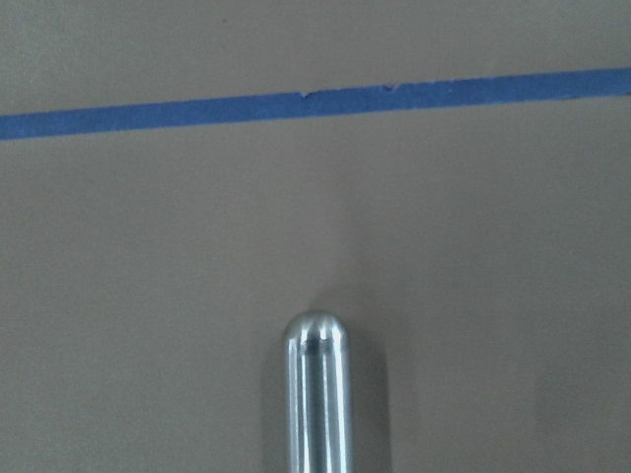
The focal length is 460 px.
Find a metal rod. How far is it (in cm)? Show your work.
Position in the image: (316, 339)
Endpoints: (287, 393), (350, 391)
Size in pixels = √((350 - 287)² + (393 - 391)²) = 63 px
Physical size ≈ 2.3 cm
Depth = focal length · physical size / size in pixels = 460 · 2.3 / 63 = 16.8 cm
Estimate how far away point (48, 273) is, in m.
0.184
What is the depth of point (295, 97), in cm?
17.4
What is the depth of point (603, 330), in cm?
16.7
